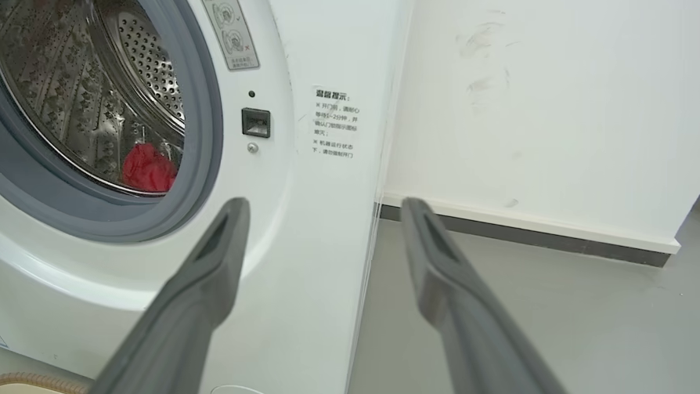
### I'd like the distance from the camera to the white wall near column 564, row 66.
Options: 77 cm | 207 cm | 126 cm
77 cm

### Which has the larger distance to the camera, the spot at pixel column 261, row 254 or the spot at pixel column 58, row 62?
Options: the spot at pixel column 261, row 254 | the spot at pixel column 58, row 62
the spot at pixel column 58, row 62

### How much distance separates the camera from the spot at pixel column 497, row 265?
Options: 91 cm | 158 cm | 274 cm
91 cm

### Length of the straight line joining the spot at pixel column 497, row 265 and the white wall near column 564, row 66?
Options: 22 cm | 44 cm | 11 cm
44 cm

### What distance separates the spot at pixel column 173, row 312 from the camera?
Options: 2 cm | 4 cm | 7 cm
7 cm

